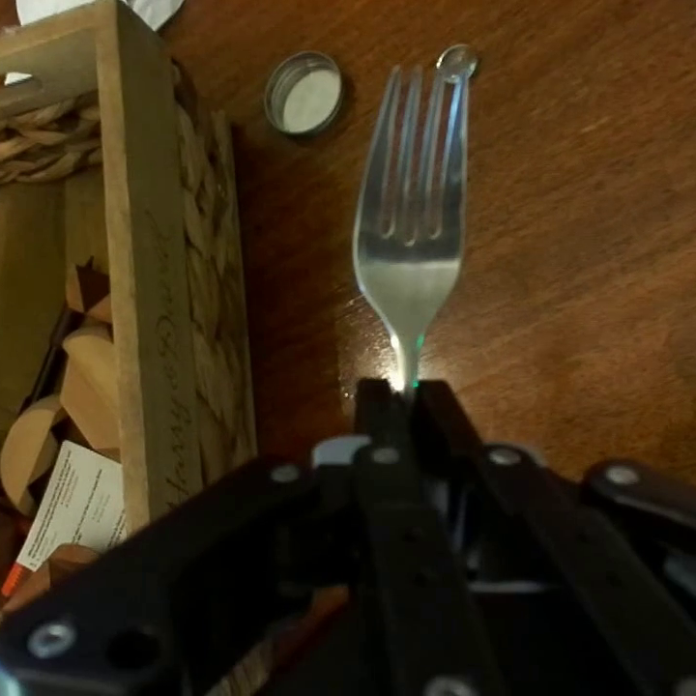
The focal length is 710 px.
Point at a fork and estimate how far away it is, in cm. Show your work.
Pixel: (411, 275)
Endpoints: (356, 210), (465, 219)
Span in the image = √((465 - 356)² + (219 - 210)²) = 109 px
Physical span ≈ 2.7 cm
Distance from the camera = focal length × physical span / span in the image = 710 × 2.7 / 109 = 17.6 cm
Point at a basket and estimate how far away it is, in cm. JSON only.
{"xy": [145, 291], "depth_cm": 27.2}
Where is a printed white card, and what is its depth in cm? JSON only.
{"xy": [82, 498], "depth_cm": 38.0}
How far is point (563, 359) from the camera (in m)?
0.31
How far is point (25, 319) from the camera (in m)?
0.42
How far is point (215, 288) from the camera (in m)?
0.33
